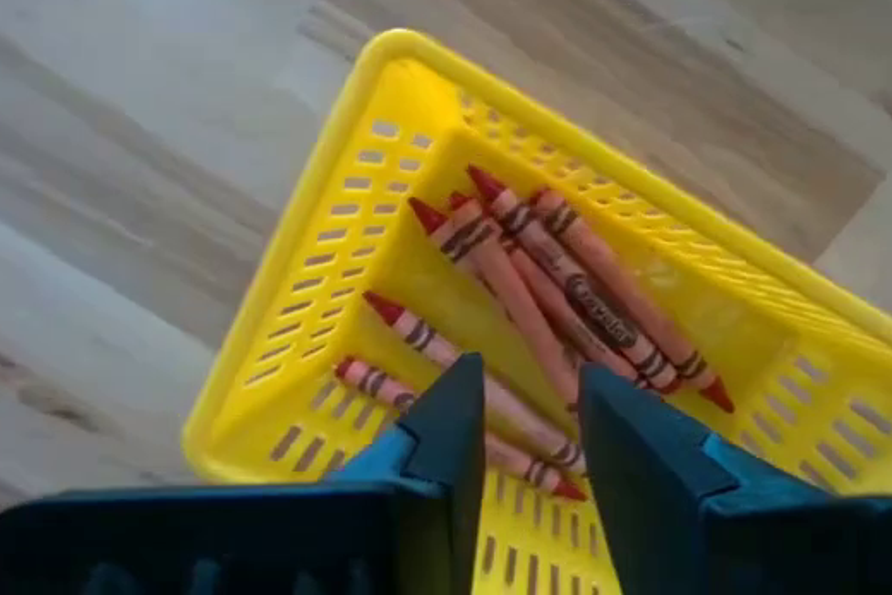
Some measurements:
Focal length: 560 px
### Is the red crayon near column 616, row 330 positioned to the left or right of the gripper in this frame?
right

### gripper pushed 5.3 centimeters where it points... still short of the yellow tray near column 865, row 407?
no

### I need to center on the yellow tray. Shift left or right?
right

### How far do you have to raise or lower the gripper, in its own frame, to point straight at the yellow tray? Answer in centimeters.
down: 2.3 centimeters

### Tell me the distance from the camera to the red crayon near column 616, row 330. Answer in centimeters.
16.5 centimeters

